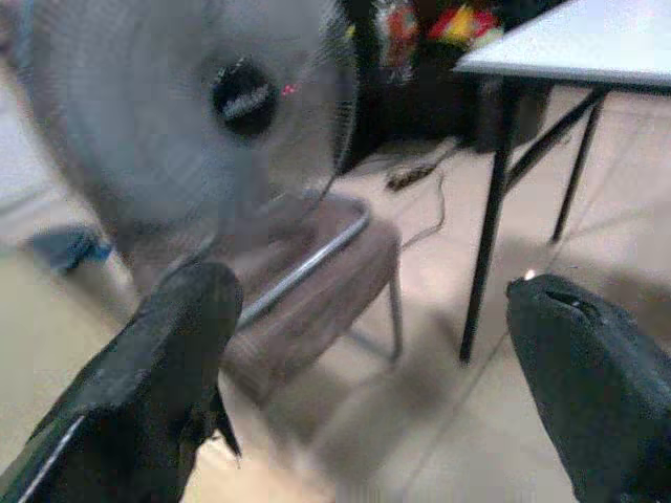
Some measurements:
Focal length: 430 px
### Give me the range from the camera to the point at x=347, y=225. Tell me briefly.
Looks like 0.760 m.

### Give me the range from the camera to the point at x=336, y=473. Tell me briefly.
Looks like 0.854 m.

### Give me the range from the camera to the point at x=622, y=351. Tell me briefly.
Looks like 0.066 m.

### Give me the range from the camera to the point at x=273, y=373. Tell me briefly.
Looks like 0.623 m.

